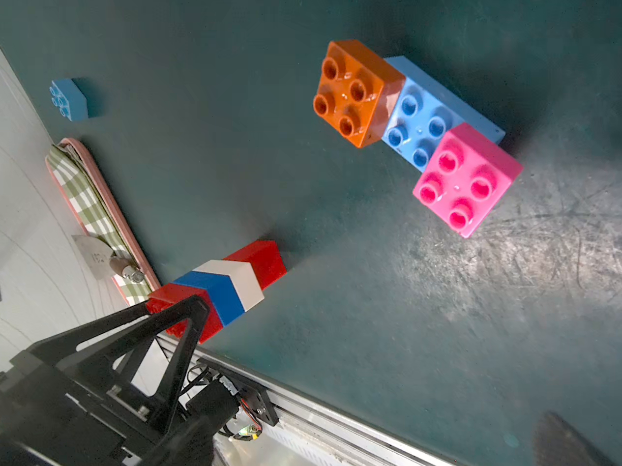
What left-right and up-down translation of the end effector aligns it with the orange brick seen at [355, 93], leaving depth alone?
Translate 0.4 centimetres left and 8.1 centimetres up.

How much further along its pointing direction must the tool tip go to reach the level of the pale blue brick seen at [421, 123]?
10.4 centimetres forward.

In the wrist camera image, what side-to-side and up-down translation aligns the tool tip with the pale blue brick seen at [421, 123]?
You'd go 2.7 centimetres right and 6.8 centimetres up.

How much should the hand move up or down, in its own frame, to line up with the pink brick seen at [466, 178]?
You need 5.2 centimetres up.

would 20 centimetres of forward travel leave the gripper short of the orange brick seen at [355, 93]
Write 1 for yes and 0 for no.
0

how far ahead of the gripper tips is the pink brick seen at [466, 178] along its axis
7.1 centimetres.

